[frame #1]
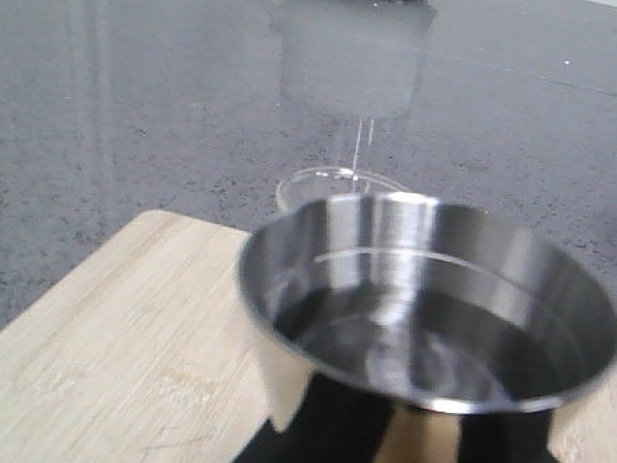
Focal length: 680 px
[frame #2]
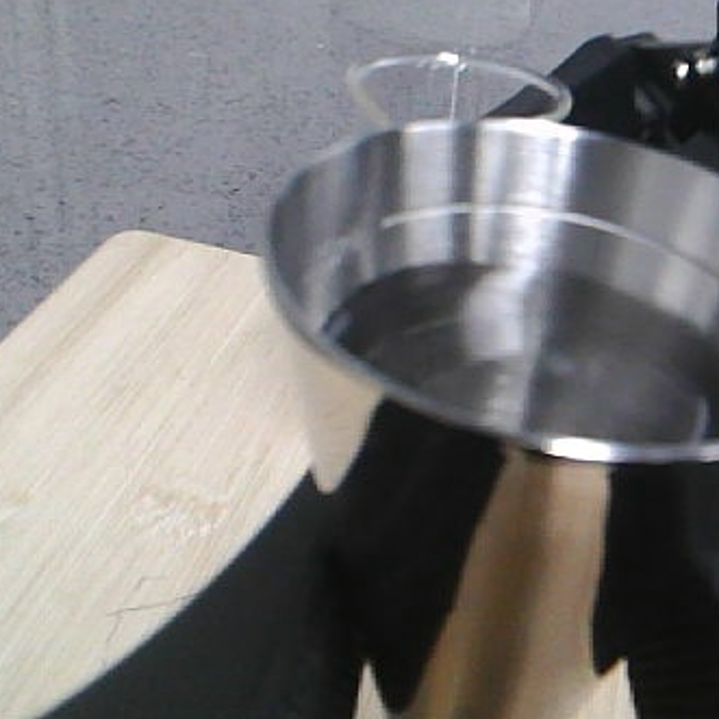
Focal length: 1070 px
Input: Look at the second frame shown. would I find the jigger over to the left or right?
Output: right
